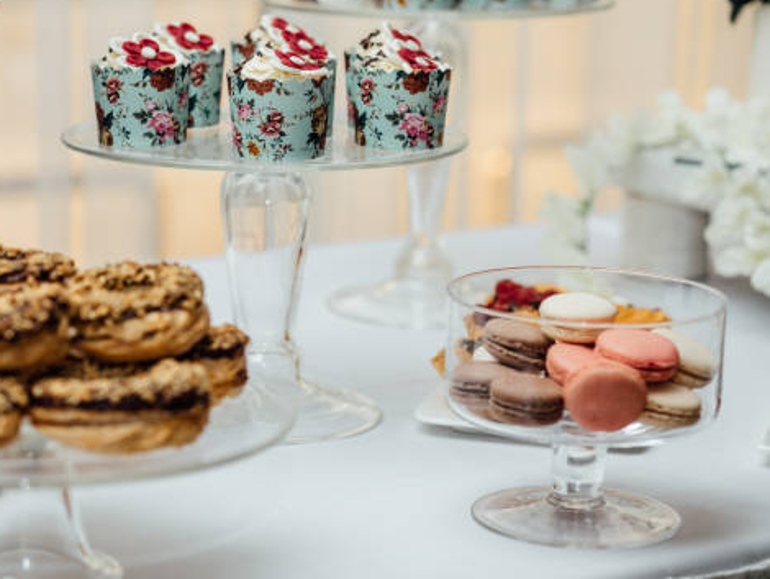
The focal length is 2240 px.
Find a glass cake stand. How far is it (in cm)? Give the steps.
Position in the image: (272, 253)
Endpoints: (223, 125), (344, 437)
Size in pixels = sqrt((344 - 223)^2 + (437 - 125)^2) = 335 px
True size: about 22.2 cm
Depth = focal length * true size / size in pixels = 2240 * 22.2 / 335 = 148.4 cm
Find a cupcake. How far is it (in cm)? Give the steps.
Position in the image: (397, 92)
Endpoints: (377, 30), (413, 148)
Size in pixels = sqrt((413 - 377)^2 + (148 - 30)^2) = 123 px
True size: about 8.1 cm
Depth = focal length * true size / size in pixels = 2240 * 8.1 / 123 = 147.5 cm
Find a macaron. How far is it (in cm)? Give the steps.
Position in the image: (641, 351)
Endpoints: (598, 337), (679, 366)
Size in pixels = sqrt((679 - 598)^2 + (366 - 337)^2) = 86 px
True size: about 4.7 cm
Depth = focal length * true size / size in pixels = 2240 * 4.7 / 86 = 122.4 cm
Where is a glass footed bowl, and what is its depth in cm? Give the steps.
Position in the image: (557, 427)
Endpoints: (574, 545), (587, 269)
Size in pixels = sqrt((587 - 574)^2 + (545 - 269)^2) = 276 px
True size: about 15.8 cm
Depth = focal length * true size / size in pixels = 2240 * 15.8 / 276 = 128.2 cm
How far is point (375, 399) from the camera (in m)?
1.506
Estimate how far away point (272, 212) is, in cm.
148.3
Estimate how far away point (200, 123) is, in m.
1.531
